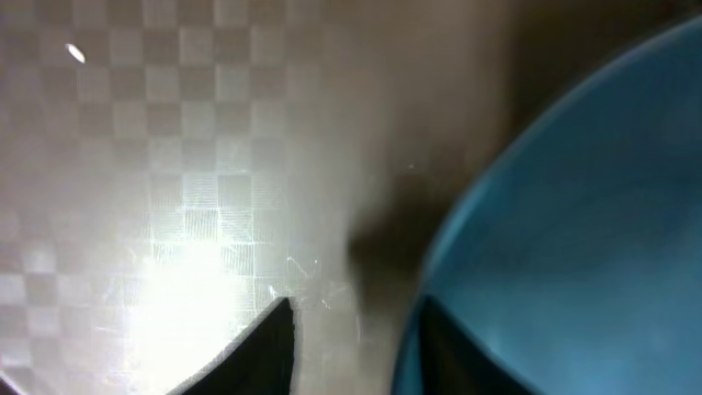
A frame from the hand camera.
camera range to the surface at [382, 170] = 5.0 inches
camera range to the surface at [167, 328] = 5.2 inches
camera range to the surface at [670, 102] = 4.2 inches
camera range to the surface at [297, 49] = 4.8 inches
